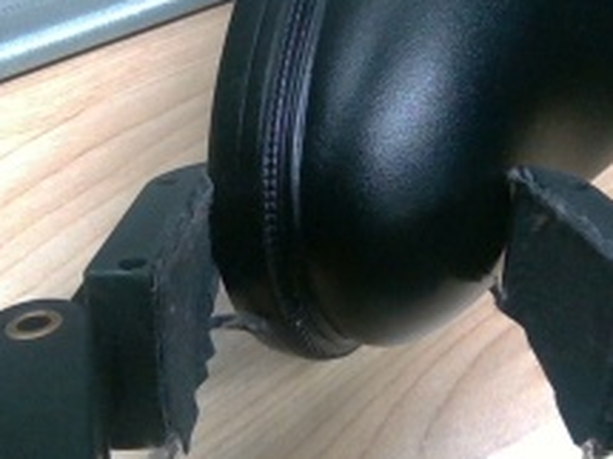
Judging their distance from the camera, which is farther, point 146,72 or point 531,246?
point 146,72

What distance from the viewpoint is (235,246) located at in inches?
3.84

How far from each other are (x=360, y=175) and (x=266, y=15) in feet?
0.09

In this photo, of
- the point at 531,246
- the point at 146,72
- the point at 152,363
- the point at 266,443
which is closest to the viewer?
the point at 152,363

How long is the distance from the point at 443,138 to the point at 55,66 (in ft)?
0.46

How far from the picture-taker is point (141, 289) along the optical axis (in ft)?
0.23

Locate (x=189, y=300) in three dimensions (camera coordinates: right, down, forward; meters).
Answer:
(-0.016, 0.010, 0.086)

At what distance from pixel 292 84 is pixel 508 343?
103 millimetres

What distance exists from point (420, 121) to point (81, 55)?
0.14 meters

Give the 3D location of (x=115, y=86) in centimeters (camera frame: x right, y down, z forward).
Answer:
(-5.9, -4.4, 18.8)

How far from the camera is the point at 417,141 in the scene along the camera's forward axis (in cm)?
9.4

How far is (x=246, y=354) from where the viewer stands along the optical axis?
0.500 ft

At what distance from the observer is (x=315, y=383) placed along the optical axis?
0.15 meters

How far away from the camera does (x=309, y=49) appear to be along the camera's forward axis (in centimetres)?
9.0

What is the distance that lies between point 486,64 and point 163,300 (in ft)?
0.20

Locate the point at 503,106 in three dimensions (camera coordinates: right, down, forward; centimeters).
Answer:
(3.2, -2.0, 10.1)

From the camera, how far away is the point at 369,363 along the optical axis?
0.15m

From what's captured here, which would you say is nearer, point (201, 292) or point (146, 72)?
point (201, 292)

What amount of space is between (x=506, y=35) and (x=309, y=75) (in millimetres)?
34

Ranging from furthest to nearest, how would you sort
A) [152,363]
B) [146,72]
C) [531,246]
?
[146,72]
[531,246]
[152,363]

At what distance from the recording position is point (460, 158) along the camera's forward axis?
0.320ft

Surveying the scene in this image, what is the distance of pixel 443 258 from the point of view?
0.332 ft

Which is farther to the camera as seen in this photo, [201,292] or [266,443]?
[266,443]
